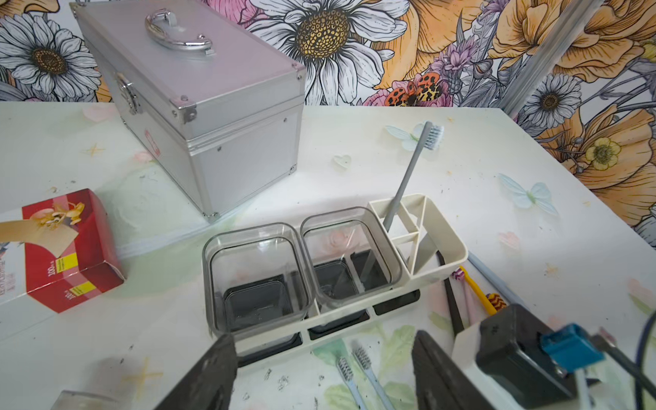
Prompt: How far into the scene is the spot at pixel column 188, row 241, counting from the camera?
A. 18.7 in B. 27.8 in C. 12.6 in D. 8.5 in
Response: C.

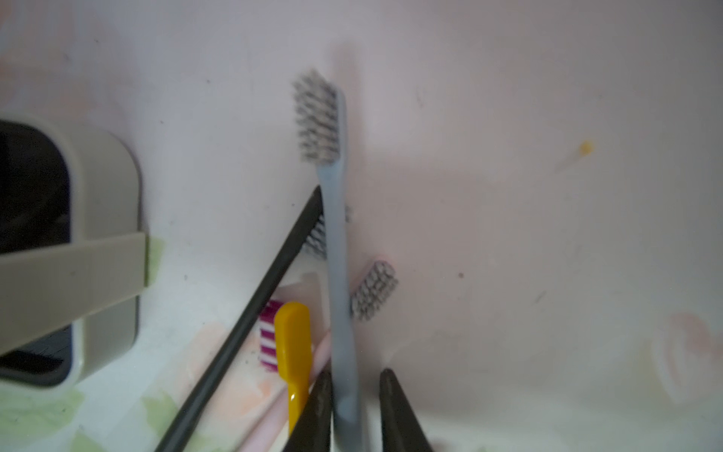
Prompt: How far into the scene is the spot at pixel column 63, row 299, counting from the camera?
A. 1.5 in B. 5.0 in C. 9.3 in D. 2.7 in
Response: D.

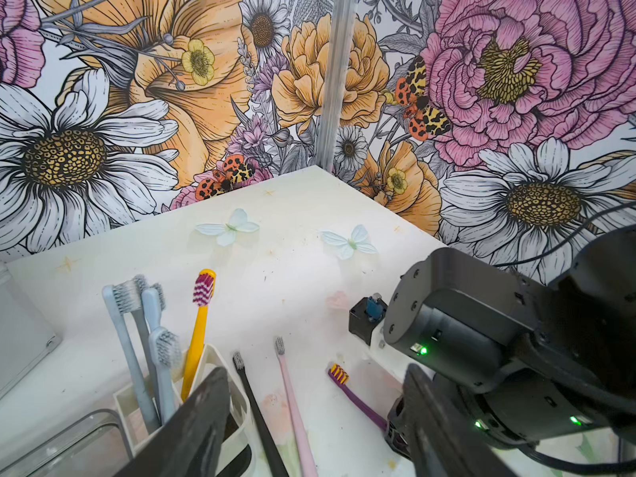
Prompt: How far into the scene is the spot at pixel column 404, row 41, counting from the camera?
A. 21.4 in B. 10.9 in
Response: A.

